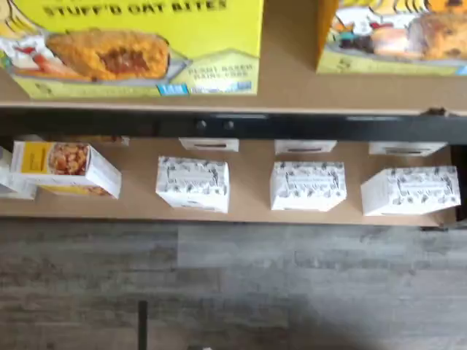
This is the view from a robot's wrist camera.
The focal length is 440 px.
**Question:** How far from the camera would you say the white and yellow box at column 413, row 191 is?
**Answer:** 75.5 centimetres or so.

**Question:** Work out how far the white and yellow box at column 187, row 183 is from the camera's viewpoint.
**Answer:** Roughly 76.6 centimetres.

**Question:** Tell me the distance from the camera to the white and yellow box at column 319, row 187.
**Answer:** Its depth is about 76.2 centimetres.

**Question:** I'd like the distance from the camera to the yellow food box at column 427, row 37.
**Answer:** I'd estimate 25.5 centimetres.

